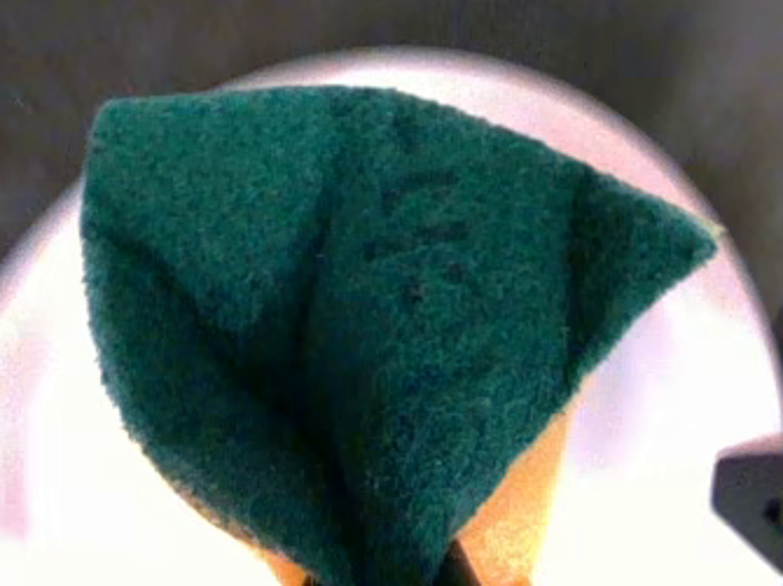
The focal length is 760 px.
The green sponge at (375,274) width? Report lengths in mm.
64
